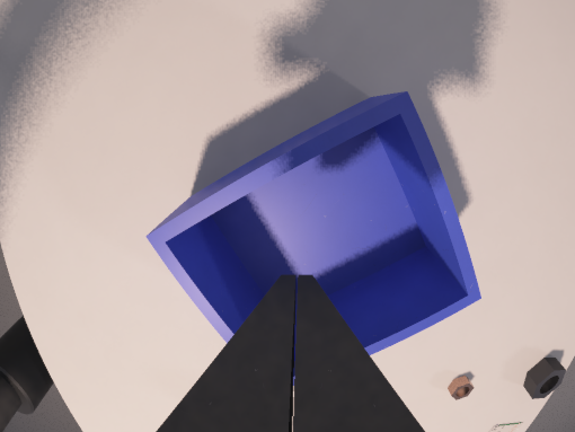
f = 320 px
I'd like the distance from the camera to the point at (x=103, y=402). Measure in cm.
About 24.7 centimeters.
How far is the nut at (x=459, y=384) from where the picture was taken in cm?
About 21.7 centimeters.
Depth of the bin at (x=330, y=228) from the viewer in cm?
About 18.1 centimeters.
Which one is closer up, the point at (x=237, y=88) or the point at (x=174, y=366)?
The point at (x=237, y=88).
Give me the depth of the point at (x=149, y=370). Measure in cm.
About 22.6 centimeters.
